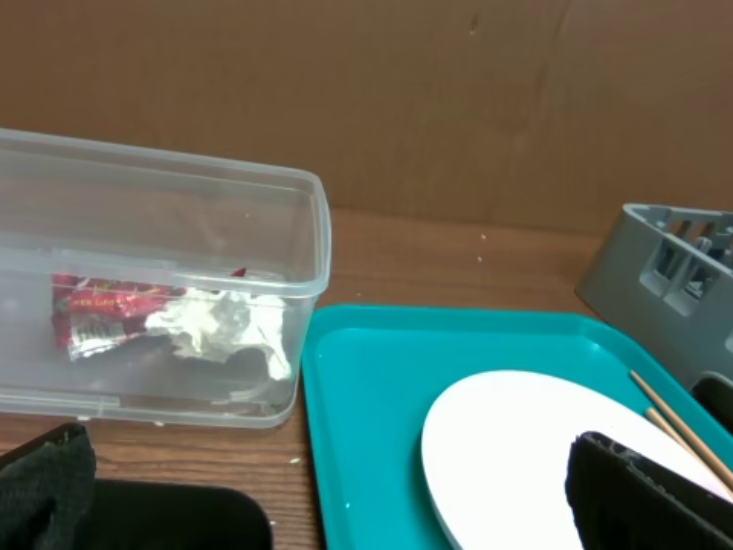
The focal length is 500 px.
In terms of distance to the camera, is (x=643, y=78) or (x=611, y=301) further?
(x=643, y=78)

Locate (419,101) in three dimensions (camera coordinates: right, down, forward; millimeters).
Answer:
(59, -198, 571)

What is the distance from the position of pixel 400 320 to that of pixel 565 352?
14.9 cm

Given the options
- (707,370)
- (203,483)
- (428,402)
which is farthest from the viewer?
(707,370)

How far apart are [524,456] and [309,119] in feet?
1.35

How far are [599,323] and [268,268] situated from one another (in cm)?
30.5

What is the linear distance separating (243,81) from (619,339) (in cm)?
45.2

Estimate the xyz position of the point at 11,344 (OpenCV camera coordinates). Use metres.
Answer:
(-0.197, 0.039, 0.261)

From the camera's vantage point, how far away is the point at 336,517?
0.25 metres

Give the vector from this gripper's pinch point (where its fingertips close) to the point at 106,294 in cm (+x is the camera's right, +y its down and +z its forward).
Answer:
(-12.8, -2.4, 15.3)

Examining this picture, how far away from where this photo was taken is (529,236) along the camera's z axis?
668 millimetres

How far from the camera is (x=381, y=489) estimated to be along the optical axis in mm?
282

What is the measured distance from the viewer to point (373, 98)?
1.842 ft

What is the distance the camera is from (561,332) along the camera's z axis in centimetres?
46.1

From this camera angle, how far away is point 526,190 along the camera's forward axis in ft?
2.15

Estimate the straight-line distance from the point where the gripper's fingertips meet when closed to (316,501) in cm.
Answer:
19.5

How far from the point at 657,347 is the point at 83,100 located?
2.036ft

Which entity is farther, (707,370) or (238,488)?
(707,370)

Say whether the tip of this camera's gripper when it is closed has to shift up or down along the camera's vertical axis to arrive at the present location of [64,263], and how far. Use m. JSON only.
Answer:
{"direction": "up", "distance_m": 0.040}

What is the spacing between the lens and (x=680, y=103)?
0.63 meters

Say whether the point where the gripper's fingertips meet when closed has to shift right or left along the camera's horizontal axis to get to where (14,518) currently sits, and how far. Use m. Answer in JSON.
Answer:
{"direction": "left", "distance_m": 0.045}

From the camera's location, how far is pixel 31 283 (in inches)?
9.42

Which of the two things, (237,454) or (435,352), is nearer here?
(237,454)

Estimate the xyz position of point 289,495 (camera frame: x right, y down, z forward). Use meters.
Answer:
(-0.042, 0.120, 0.266)

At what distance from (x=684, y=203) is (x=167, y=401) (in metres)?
0.72

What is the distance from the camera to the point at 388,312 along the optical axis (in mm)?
416

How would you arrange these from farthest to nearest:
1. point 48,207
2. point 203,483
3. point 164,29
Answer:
1. point 164,29
2. point 48,207
3. point 203,483
